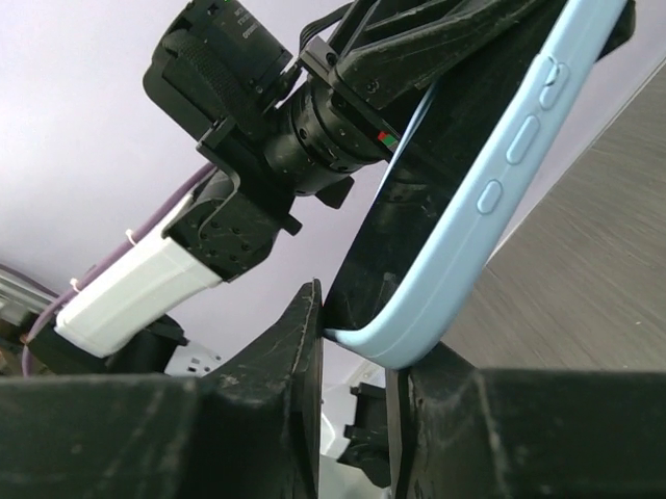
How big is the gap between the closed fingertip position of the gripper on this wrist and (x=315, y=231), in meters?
0.594

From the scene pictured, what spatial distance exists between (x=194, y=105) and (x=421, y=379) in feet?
0.729

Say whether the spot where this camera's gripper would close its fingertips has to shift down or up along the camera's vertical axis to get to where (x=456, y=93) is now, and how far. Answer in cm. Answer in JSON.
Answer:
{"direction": "up", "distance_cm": 6.4}

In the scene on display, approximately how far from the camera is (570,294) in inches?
19.79

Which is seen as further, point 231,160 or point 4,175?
point 4,175

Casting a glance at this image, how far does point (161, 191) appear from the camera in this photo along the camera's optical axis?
70.2 centimetres

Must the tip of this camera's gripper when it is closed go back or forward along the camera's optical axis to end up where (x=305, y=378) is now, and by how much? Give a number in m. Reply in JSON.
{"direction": "back", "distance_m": 0.069}

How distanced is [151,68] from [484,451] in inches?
10.37

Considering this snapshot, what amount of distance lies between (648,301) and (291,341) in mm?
446

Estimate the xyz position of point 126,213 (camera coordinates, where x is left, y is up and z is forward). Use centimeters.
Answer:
(31.5, 5.5, 71.2)

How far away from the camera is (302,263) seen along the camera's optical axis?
761 millimetres

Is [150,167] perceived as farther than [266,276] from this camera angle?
No

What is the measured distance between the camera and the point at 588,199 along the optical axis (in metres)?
0.562

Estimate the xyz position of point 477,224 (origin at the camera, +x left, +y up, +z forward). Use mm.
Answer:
(-29, 5, 87)

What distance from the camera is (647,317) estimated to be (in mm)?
405

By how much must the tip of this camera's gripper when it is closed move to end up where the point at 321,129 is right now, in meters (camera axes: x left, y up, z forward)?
(0.014, 0.077, 0.074)

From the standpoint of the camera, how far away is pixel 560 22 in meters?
0.094

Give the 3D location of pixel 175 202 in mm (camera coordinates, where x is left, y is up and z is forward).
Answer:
(119, 36, 351)

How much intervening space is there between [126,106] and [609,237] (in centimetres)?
65.7

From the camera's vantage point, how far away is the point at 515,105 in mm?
89

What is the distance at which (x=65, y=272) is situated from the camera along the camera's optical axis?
0.745 meters

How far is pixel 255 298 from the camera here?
0.781 meters

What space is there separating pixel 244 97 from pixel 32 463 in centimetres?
23.7

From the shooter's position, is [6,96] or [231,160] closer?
[231,160]

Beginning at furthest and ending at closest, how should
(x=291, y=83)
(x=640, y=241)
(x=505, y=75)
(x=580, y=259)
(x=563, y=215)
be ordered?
(x=563, y=215), (x=580, y=259), (x=640, y=241), (x=291, y=83), (x=505, y=75)

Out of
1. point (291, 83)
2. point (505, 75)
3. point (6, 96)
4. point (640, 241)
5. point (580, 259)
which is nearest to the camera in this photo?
point (505, 75)

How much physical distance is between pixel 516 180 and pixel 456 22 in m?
0.067
